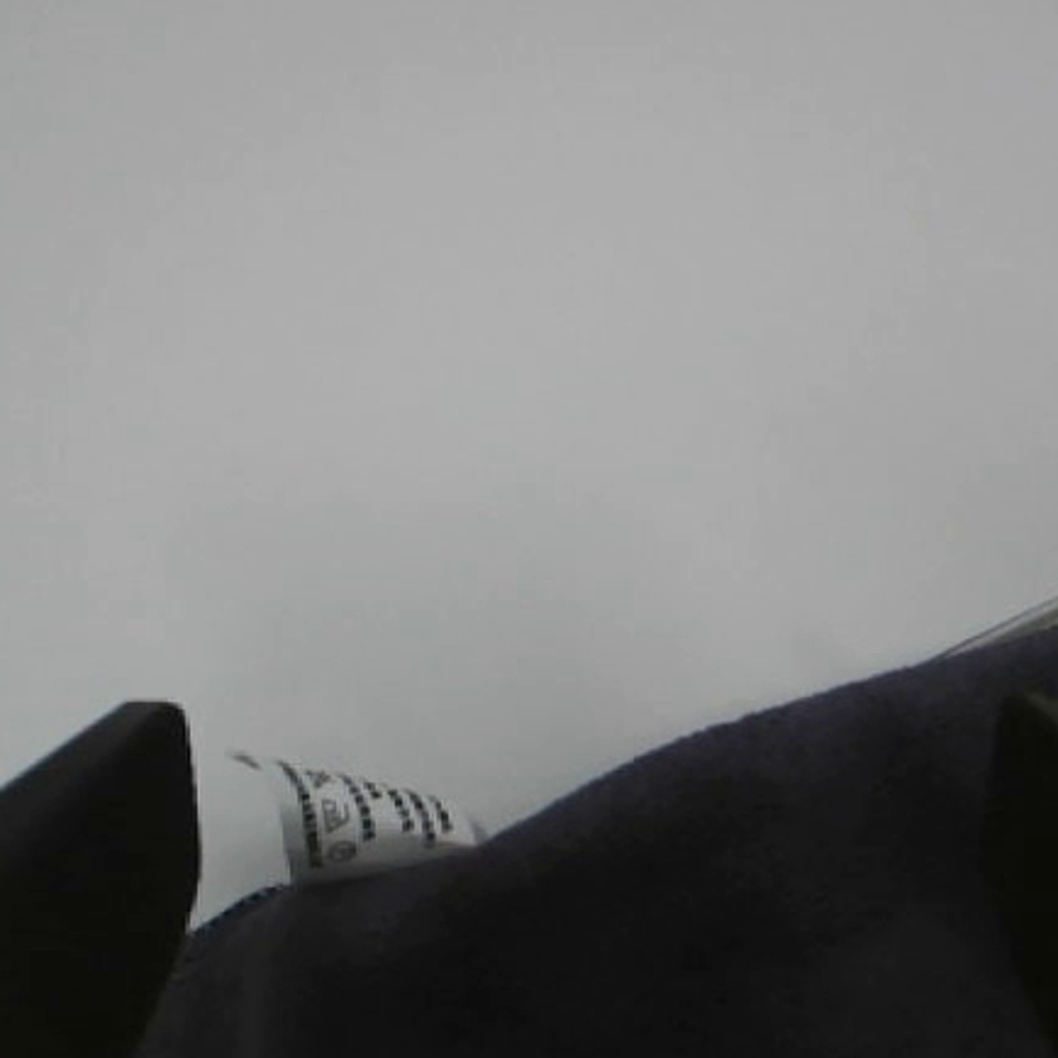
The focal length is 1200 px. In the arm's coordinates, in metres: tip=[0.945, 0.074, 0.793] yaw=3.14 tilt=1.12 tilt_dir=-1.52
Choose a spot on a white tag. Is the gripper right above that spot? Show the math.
White tag: pixel (391, 832)
Where the gripper would land: (630, 1029)
Offset right in the image: about -0.036 m
Offset up in the image: about 0.027 m
Image right, in the arm's axes = (cos(yaw), sin(yaw)) = (cos(3.14), sin(3.14)) = (-1.000, 0.002)
Image up, in the arm's axes = (-sin(yaw), cos(yaw)) = (-0.002, -1.000)
Move = offset right * image right + offset up * image up = -0.036 * (-1.000, 0.002) + 0.027 * (-0.002, -1.000) = (0.036, -0.027) m
New position = tip + move = (0.945, 0.074) + (0.036, -0.027) = (0.981, 0.047) m
Length of the move = sqrt(0.036^2 + (-0.027)^2) = 0.045 m
Lined up (within 0.02 m)? 0.045 >= 0.02, so no
